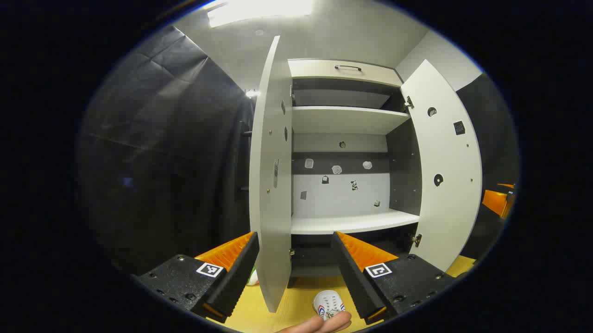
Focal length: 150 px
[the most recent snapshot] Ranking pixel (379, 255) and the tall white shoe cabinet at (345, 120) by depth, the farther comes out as the tall white shoe cabinet at (345, 120).
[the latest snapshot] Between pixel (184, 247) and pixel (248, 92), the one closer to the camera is pixel (184, 247).
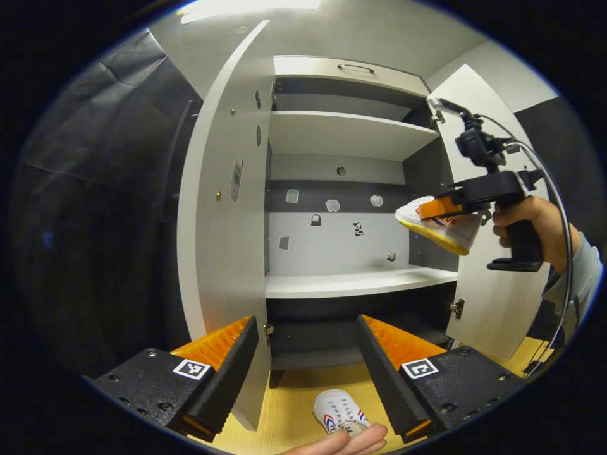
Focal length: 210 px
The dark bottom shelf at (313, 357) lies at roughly 35.4 centimetres from the camera.
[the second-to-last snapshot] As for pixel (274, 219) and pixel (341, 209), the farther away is pixel (341, 209).
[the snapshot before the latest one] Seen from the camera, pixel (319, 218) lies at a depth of 54.7 centimetres.
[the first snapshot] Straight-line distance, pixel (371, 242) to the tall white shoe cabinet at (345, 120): 63.3 centimetres.
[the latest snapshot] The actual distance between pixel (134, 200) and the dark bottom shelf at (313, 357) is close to 69.7 centimetres.
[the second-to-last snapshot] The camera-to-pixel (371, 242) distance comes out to 54.7 centimetres.
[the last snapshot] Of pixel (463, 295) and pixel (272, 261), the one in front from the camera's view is pixel (463, 295).
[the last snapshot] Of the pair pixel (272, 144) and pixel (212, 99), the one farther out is pixel (272, 144).
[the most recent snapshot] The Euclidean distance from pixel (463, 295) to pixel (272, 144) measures 69.3 centimetres.
